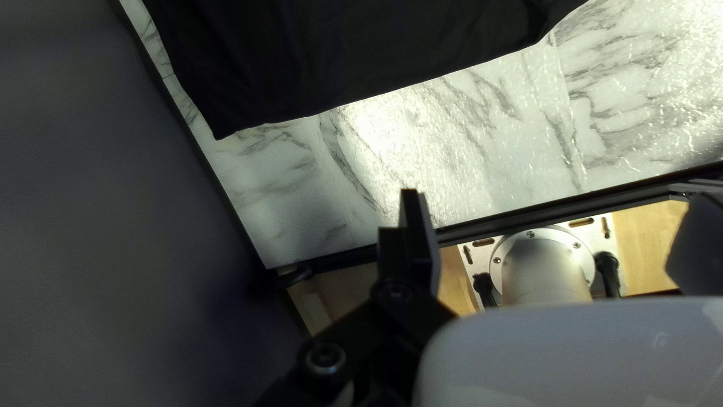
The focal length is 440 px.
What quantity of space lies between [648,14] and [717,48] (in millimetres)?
74

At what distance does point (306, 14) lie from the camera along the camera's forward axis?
50.8 centimetres

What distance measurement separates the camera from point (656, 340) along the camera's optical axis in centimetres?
6.9

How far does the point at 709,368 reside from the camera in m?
0.065

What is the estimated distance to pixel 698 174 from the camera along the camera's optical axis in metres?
0.480

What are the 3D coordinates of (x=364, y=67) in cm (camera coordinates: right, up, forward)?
(0.4, 15.8, 51.8)

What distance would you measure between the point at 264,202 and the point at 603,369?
599 mm

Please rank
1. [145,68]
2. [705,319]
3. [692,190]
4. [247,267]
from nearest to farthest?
[705,319], [692,190], [145,68], [247,267]

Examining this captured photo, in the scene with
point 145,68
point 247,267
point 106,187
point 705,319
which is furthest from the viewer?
point 247,267

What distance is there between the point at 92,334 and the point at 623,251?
61.1 centimetres

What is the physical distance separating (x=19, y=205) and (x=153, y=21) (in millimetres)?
270

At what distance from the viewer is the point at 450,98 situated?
513 millimetres

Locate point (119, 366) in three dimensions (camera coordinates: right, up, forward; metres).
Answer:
(-0.257, -0.173, 0.470)

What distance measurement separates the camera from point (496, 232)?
0.569m

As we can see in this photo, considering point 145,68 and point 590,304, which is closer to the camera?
point 590,304

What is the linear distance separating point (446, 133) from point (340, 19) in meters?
0.177

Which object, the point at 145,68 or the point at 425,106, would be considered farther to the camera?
the point at 145,68

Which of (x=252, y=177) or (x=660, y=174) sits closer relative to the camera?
(x=660, y=174)

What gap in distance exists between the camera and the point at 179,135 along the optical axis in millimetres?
624

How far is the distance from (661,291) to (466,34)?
0.404 metres

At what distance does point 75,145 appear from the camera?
49.1 cm

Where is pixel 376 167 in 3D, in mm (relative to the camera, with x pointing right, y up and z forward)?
(19, 46, 573)

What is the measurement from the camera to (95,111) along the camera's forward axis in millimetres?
523
